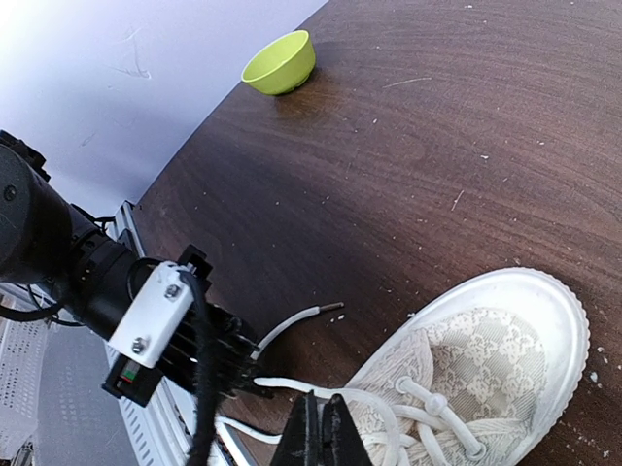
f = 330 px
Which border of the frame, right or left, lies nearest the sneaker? Right.
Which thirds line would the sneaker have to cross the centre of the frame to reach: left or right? Left.
